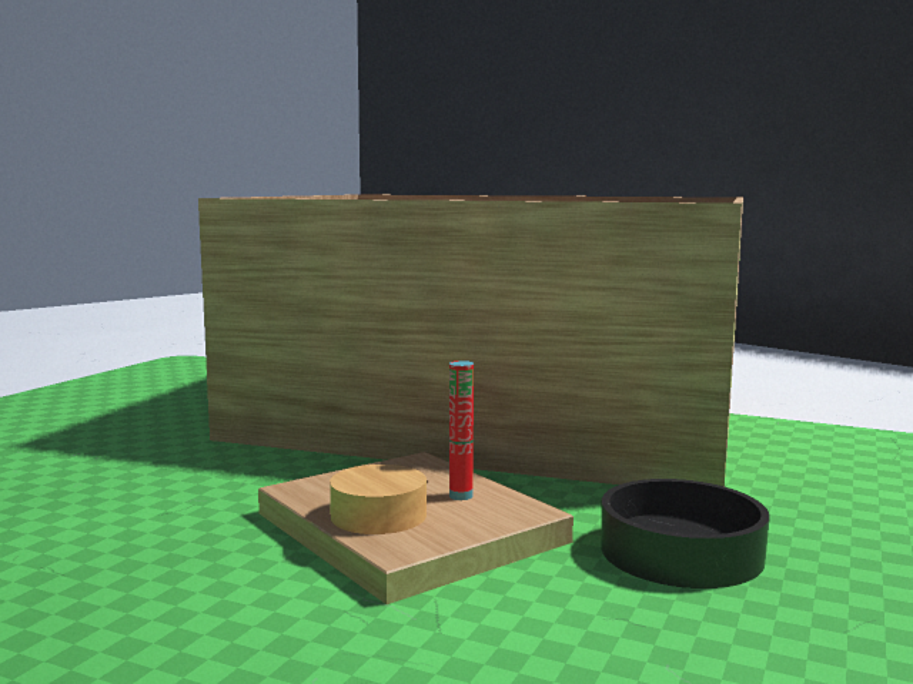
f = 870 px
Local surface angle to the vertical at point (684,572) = 1°
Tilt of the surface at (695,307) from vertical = 0°
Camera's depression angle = 10°
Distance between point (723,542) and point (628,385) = 0.092 meters
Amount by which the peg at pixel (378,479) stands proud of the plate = 0.012 meters
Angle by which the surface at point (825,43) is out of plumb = 0°
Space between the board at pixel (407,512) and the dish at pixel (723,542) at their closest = 0.009 meters
